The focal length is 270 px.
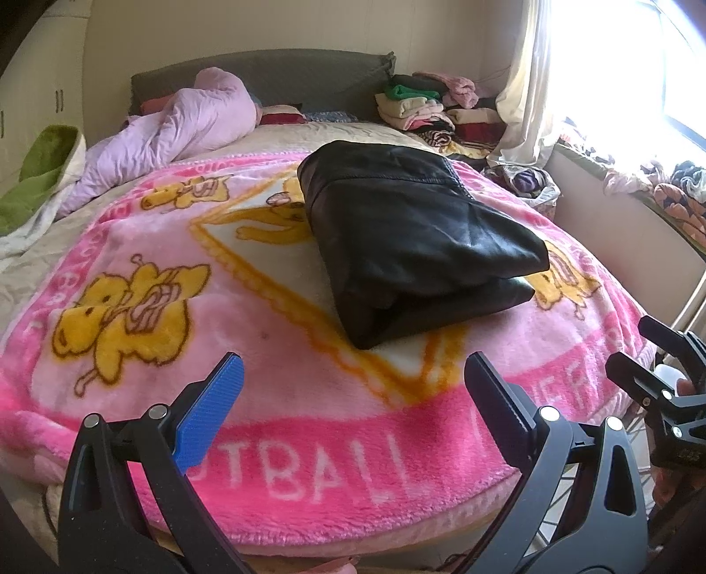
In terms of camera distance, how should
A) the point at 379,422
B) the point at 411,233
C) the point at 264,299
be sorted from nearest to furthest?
the point at 379,422 → the point at 411,233 → the point at 264,299

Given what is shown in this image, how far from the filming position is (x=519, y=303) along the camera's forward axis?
25.7 centimetres

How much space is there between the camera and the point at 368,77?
1692 mm

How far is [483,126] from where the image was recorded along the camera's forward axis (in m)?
1.549

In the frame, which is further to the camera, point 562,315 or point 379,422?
point 562,315

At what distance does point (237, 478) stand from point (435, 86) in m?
2.099

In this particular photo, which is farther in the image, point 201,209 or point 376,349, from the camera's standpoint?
point 201,209

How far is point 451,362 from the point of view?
0.218 metres

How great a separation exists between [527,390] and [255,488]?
0.769 feet

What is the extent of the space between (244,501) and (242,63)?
2.361 metres

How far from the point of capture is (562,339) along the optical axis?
244mm

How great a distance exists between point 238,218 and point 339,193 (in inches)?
8.33

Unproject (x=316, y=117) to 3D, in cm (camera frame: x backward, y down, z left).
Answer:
(-166.9, -115.7, 25.4)

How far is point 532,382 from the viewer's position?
8.09 inches

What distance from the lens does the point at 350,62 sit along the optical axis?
1.619 m

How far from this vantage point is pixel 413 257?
19.2cm

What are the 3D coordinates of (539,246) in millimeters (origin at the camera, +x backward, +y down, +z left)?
(-212, -33, -177)

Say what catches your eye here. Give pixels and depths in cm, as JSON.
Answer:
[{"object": "pink cartoon blanket", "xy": [145, 229], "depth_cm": 34.6}, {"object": "black leather-like garment", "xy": [411, 239], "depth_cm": 20.0}]
